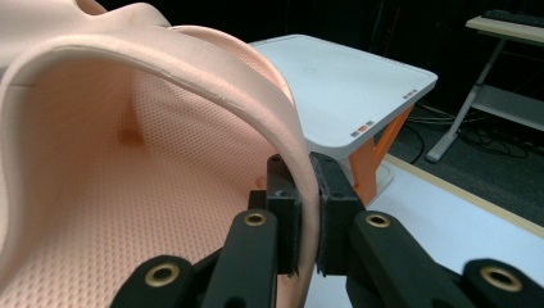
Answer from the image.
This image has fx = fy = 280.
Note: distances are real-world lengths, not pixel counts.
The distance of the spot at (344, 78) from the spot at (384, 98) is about 6.1 cm.
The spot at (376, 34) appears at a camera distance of 180.2 cm.
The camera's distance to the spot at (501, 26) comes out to 126.0 cm.
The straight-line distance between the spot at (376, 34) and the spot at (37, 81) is 203.1 cm.
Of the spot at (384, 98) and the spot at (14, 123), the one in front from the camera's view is the spot at (14, 123).
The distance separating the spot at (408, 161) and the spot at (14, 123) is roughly 177.5 cm.
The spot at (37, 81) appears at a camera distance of 7.9 cm.
